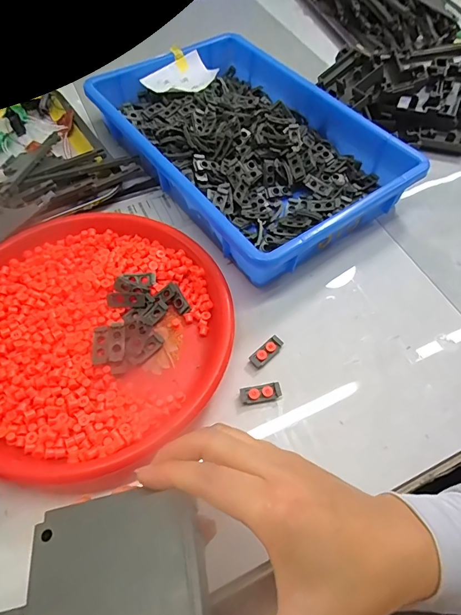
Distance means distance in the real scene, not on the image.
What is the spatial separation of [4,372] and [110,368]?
0.088 meters

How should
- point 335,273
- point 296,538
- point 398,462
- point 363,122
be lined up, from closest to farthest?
point 296,538 → point 398,462 → point 335,273 → point 363,122

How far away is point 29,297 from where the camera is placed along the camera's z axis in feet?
1.192

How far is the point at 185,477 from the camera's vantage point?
7.27 inches

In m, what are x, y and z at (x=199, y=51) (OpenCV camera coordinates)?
(-0.045, -0.375, 0.556)

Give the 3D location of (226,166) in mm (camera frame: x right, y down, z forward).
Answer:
(-4, -170, 457)

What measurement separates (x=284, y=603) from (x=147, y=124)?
0.498m

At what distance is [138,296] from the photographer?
1.198 ft

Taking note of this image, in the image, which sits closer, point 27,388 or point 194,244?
point 27,388

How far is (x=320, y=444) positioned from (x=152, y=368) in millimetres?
158

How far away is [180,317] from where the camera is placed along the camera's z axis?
36.8 centimetres

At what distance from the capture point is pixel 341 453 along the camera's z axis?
31.2 centimetres

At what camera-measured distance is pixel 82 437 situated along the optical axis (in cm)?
30.5

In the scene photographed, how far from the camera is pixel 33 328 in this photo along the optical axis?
1.133 feet

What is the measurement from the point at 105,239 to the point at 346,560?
13.83 inches

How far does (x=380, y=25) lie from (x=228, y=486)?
0.802 metres

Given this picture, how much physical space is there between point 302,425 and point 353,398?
5.3 centimetres

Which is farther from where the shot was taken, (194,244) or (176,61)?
(176,61)

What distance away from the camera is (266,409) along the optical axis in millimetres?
326

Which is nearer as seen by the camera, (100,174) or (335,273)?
(335,273)

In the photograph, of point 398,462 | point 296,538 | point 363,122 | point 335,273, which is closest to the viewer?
point 296,538

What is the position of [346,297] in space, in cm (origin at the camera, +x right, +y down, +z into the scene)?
(12.2, -1.1, 39.6)

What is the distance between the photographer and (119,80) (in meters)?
0.508
